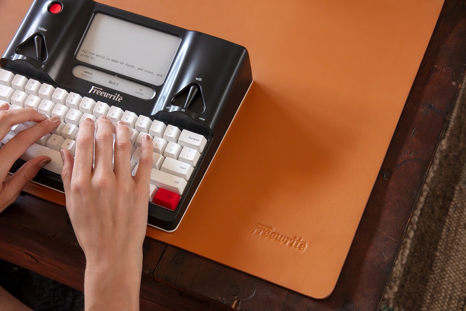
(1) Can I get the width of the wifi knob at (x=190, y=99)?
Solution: I'd estimate 3.7 cm.
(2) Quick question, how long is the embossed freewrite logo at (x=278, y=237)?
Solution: I'd put the embossed freewrite logo at (x=278, y=237) at 6.8 cm.
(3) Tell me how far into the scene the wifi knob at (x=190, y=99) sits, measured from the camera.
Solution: Approximately 83.7 cm.
